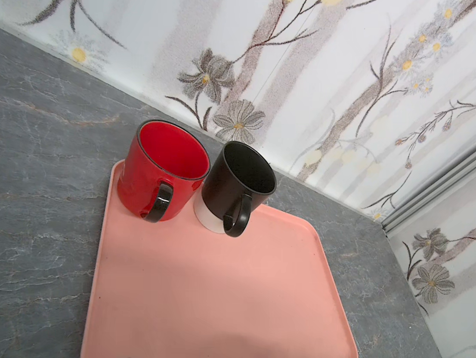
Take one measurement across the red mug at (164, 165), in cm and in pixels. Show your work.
Actual size: about 11.5 cm
Endpoints: (138, 215), (184, 130)
Size in the image = sqrt((184 - 138)^2 + (215 - 130)^2) = 97 px
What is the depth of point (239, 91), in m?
0.565
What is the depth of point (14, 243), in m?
0.261
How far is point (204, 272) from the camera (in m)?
0.371
